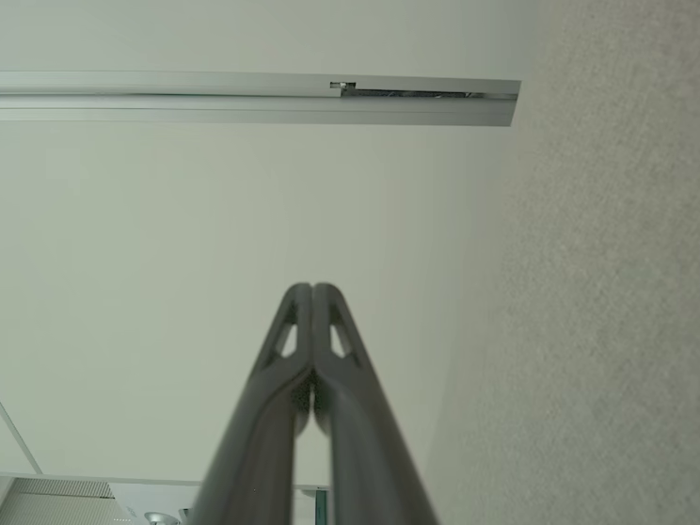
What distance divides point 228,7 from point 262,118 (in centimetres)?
14.6

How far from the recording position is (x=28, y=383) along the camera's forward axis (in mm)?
984

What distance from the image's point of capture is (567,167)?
0.267 metres

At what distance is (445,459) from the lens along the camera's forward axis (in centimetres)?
52.4

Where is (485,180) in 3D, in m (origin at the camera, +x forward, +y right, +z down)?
(0.721, 0.207, -0.126)

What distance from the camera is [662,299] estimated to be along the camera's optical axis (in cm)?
18.8

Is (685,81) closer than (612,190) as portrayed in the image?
Yes

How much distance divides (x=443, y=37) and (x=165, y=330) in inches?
28.10

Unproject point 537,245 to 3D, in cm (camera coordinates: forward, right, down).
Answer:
(30.1, 11.9, -1.1)

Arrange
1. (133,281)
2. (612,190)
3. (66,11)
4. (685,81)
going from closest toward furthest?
(685,81) < (612,190) < (66,11) < (133,281)

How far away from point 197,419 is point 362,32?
0.904 metres

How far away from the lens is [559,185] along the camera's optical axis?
0.910 feet

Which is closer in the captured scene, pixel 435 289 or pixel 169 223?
pixel 169 223

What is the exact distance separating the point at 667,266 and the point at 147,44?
2.099 ft

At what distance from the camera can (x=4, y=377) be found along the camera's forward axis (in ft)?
3.182

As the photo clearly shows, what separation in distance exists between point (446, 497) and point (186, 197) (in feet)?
1.854

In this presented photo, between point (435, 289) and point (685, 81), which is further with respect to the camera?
point (435, 289)

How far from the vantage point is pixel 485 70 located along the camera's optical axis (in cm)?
63.5

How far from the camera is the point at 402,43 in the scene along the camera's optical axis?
0.611 metres

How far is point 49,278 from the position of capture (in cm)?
81.6

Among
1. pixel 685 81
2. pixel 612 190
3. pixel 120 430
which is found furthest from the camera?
pixel 120 430

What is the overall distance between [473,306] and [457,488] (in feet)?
0.622

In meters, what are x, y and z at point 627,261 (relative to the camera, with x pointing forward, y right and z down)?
(0.210, 0.122, -0.001)
